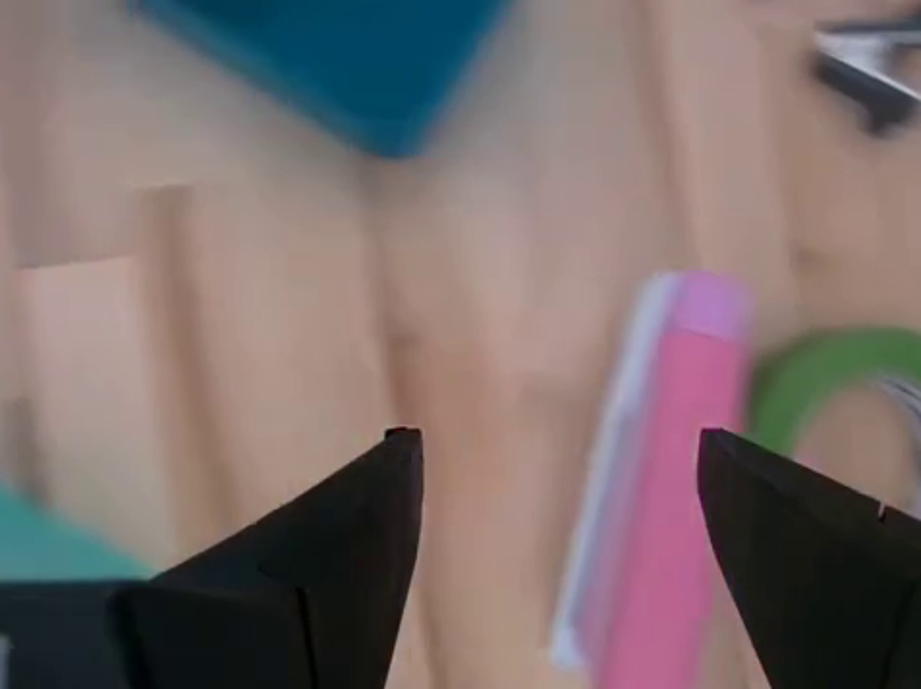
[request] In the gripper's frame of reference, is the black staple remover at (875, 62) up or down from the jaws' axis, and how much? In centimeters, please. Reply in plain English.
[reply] The gripper's vertical error to the black staple remover at (875, 62), expressed in its own frame, is 8.3 cm up.
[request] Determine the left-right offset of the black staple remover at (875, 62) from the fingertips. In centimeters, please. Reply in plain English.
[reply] 15.2 cm right, roughly.
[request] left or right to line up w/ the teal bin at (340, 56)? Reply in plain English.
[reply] Left, I think.
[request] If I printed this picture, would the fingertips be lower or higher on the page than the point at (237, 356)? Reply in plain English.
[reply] The fingertips are lower in the picture.
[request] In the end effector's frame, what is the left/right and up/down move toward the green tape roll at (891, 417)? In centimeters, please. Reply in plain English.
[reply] In the tool frame, pointing the fingers straight at the green tape roll at (891, 417) calls for a shift of 16.7 cm right and 7.1 cm down.
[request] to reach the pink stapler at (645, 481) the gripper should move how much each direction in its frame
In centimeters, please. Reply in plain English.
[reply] Head 3.7 cm right, 6.0 cm down and 9.1 cm forward.
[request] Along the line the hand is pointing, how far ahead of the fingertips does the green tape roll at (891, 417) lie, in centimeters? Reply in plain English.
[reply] I'd say 16.5 cm.
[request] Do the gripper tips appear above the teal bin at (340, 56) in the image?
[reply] No.
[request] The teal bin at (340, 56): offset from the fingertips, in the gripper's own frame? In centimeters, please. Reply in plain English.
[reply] The hand-frame displacement from the fingertips to the teal bin at (340, 56) is 8.0 cm left, 8.3 cm up and 18.6 cm forward.
